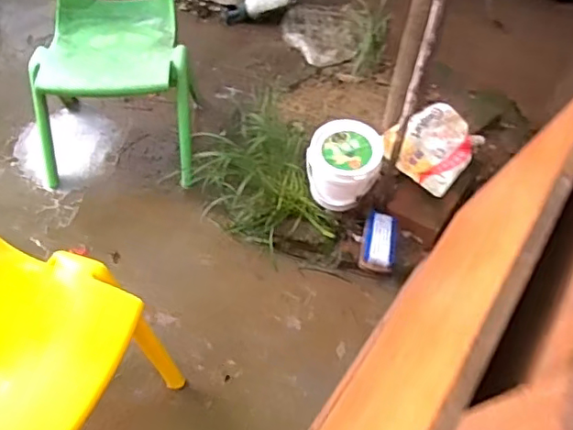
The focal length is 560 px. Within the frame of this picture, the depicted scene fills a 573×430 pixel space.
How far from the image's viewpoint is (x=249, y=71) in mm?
1423

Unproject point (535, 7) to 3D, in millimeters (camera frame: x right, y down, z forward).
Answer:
(726, -614, 1756)

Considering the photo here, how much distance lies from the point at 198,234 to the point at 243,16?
2.539ft

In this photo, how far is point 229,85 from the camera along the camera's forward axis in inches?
54.10

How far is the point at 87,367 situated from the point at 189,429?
28.0cm

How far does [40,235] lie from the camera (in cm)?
104.2

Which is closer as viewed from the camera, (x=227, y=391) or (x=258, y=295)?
(x=227, y=391)

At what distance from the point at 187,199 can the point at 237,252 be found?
6.66 inches

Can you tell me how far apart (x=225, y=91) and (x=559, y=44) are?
3.439ft

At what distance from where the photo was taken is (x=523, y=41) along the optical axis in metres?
1.803

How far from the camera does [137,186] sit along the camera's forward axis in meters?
1.134

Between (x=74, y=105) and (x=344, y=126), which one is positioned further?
(x=74, y=105)

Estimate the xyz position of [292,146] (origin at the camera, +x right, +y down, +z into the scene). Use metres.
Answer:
(0.007, -0.134, 1.096)

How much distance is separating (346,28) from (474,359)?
129.3cm

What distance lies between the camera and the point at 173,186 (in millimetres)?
1122

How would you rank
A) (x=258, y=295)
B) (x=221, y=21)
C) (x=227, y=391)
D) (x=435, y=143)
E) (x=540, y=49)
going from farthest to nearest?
(x=540, y=49) → (x=221, y=21) → (x=435, y=143) → (x=258, y=295) → (x=227, y=391)

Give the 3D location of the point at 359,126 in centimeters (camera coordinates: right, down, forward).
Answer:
(12.9, -16.3, 104.4)

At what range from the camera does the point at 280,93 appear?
131.8 cm

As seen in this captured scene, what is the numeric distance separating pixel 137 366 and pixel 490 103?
3.082ft

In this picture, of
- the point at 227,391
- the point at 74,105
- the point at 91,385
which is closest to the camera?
the point at 91,385

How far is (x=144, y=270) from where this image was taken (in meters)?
1.012

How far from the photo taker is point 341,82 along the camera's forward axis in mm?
1353
